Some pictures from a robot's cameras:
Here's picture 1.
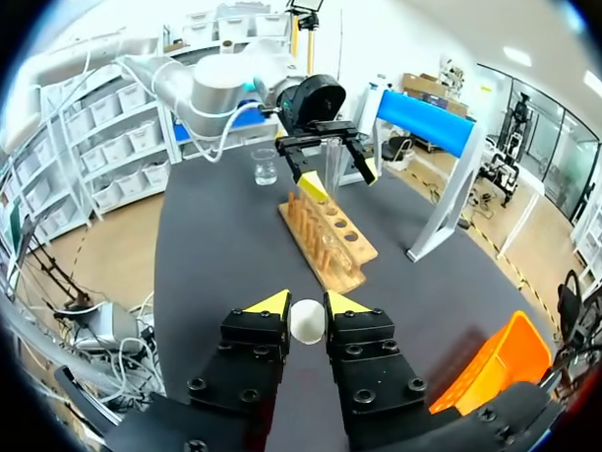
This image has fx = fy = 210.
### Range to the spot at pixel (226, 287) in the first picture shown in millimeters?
328 mm

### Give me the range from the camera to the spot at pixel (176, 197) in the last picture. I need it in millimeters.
513 mm

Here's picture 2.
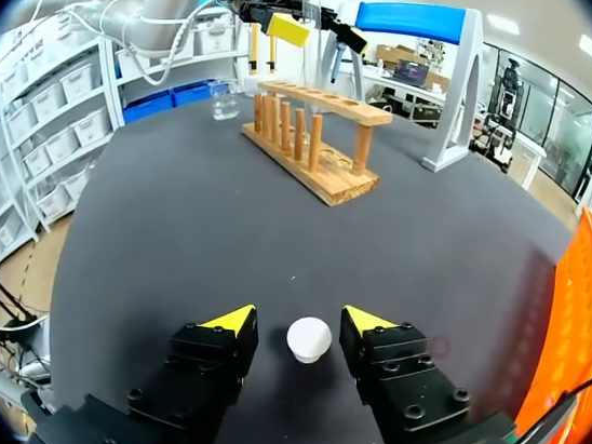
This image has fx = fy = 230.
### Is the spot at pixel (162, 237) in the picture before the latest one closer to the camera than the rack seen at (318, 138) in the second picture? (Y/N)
N

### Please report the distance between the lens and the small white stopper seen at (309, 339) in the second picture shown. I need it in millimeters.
97 mm

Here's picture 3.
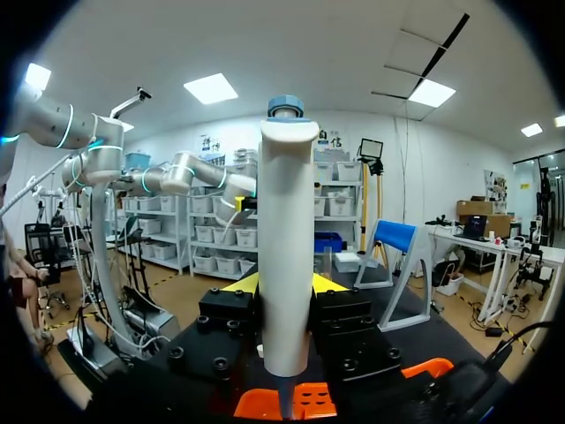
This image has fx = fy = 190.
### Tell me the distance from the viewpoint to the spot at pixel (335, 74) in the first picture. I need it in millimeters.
2109 mm

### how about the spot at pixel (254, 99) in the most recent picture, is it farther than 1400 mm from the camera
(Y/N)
Y

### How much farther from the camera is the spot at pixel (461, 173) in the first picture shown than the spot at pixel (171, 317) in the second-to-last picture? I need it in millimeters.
120 mm

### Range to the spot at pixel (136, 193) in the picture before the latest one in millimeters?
236 mm

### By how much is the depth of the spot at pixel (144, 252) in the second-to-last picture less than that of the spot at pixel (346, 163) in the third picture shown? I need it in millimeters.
1940 mm

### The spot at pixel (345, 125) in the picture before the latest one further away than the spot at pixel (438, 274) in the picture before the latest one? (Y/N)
Y

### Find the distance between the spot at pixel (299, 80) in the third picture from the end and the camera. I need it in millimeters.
278 mm

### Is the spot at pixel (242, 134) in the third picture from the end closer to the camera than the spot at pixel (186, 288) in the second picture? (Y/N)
N

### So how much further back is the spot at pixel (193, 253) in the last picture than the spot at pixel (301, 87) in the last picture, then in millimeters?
444 mm

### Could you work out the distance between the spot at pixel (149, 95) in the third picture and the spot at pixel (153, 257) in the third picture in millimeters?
3018 mm

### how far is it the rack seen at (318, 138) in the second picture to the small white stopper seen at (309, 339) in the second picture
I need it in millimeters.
177 mm

